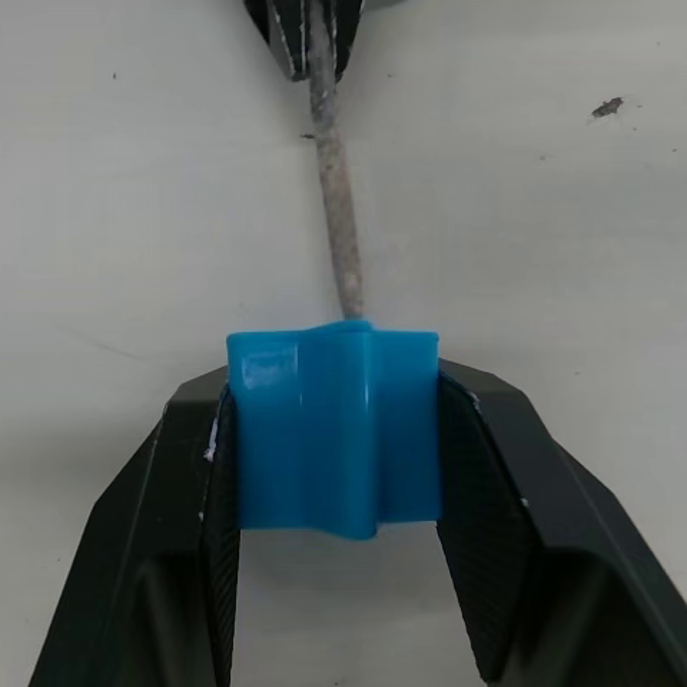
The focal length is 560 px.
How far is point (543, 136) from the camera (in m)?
0.113
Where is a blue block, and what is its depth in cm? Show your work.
Pixel: (338, 422)
Edges: (332, 326), (336, 533)
Size in the image = sqrt((336 - 332)^2 + (533 - 326)^2) = 207 px
Real size: about 2.9 cm
Distance = focal length * real size / size in the image = 560 * 2.9 / 207 = 7.8 cm
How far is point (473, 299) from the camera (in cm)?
10.4
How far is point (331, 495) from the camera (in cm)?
7.7
